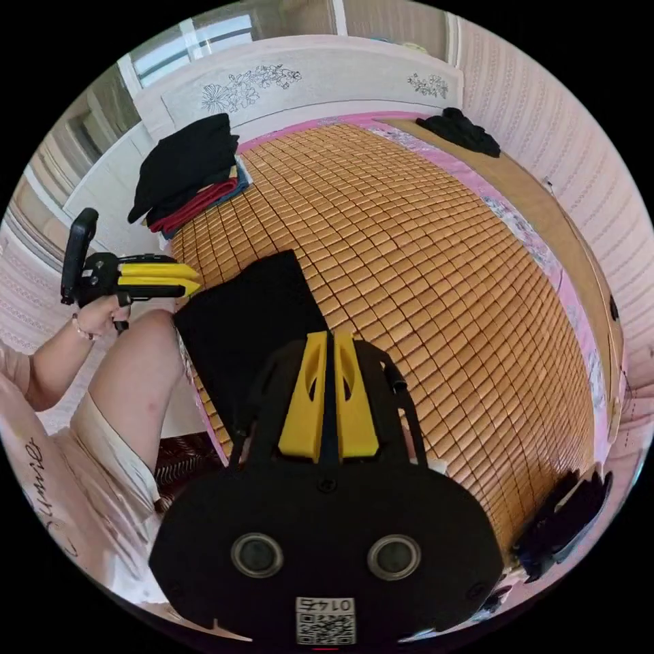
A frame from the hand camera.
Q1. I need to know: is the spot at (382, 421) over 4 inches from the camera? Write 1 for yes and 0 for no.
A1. 0

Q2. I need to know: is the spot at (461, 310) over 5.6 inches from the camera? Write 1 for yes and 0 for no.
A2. 1

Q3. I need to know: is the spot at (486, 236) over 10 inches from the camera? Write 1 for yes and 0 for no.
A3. 1

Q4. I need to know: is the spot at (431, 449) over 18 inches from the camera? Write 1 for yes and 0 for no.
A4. 0

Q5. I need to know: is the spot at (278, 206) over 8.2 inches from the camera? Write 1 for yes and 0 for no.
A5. 1

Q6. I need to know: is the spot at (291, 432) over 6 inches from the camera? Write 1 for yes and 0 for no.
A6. 0

